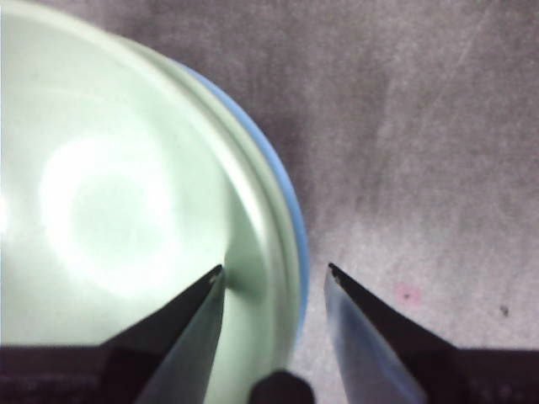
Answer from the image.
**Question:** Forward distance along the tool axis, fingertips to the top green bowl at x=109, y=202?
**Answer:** Something like 13 millimetres.

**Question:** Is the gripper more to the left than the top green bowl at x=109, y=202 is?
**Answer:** nope

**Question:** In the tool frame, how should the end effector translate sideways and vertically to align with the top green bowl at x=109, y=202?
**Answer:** Move the gripper 60 millimetres left and 22 millimetres up.

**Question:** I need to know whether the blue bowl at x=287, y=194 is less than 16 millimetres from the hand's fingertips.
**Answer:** nope

